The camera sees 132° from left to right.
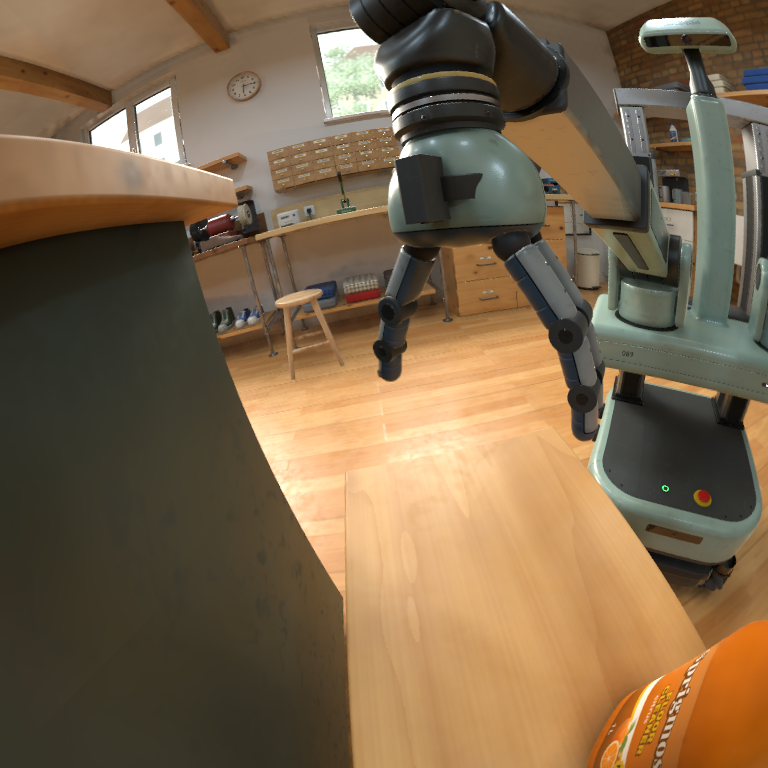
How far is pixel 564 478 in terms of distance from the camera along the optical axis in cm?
38.7

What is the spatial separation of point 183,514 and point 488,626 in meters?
0.292

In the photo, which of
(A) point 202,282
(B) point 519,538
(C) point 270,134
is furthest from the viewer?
(A) point 202,282

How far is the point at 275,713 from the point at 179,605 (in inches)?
7.85

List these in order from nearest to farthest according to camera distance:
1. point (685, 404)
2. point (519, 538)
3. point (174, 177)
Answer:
1. point (174, 177)
2. point (519, 538)
3. point (685, 404)

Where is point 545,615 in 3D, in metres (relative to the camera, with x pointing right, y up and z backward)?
(0.155, -0.222, -0.238)

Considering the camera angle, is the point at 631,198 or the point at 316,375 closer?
the point at 631,198

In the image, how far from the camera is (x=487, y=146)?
0.388 ft

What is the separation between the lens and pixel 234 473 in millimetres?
338

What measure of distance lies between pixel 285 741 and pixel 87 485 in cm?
35.4

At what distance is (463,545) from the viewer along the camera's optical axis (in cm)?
33.7

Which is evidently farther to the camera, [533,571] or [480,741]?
[533,571]

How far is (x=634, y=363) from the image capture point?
1.663 feet

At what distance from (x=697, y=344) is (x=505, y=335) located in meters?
1.598

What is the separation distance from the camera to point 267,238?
196.8cm

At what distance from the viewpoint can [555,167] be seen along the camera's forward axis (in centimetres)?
22.9

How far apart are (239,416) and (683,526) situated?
803 mm

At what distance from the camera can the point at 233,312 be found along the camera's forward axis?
255.5cm

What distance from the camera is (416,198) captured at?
0.412 feet

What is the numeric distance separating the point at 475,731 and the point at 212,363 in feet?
1.454

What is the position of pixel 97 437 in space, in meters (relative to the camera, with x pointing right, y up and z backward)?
(-0.181, -0.034, -0.153)

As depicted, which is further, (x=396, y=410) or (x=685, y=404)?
(x=396, y=410)

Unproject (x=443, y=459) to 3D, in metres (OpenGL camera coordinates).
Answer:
(0.087, -0.110, -0.473)
